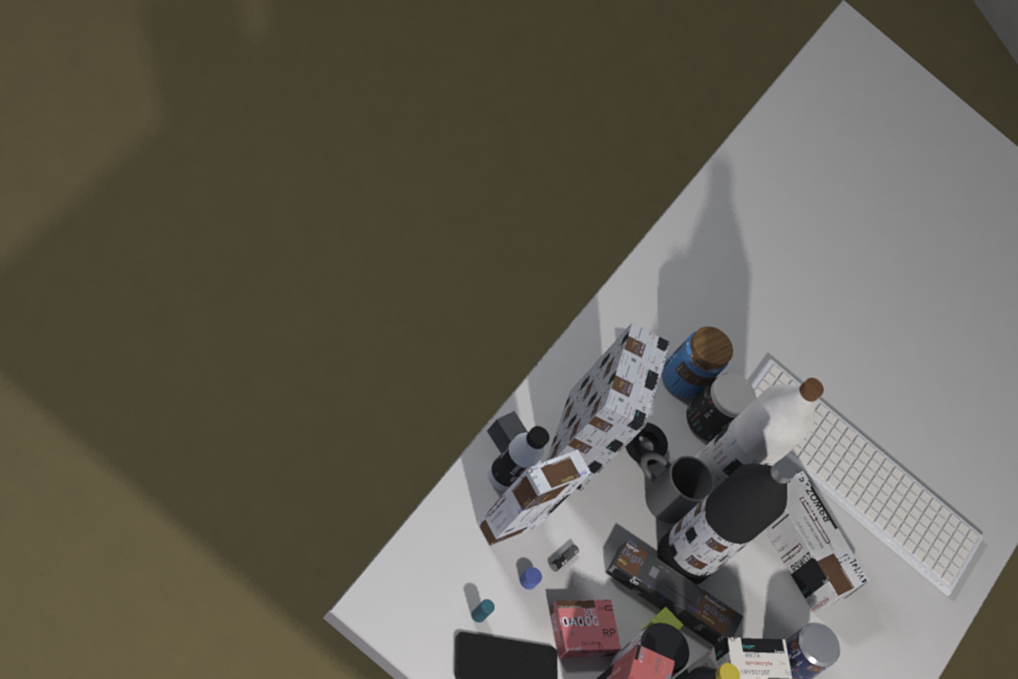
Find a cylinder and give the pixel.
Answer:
(483, 611)

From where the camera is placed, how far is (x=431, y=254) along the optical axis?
4532mm

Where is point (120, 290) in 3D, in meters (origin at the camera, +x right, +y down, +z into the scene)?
(-0.721, -0.091, 4.216)

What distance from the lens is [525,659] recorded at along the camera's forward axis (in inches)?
123.05

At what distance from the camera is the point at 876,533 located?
346.5cm

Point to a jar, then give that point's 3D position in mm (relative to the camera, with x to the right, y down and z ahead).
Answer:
[697, 362], at (279, 34, 3375)

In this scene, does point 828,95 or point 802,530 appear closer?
point 802,530

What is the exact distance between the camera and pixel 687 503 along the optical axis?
10.754ft

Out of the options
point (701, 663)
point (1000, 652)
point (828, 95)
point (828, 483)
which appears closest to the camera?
point (701, 663)

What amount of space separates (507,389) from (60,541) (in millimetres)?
961

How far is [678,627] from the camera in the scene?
3.213 metres

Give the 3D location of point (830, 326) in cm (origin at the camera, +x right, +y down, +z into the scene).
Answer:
(51.5, -2.1, 363.8)

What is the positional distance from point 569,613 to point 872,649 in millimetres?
504

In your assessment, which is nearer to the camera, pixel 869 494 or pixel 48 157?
pixel 869 494

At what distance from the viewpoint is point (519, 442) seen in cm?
317.0

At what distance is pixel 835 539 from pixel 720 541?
25.6cm

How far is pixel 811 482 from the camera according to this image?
3.471 metres

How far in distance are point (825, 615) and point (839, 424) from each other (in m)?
0.323

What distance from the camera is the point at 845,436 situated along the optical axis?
352.4 cm
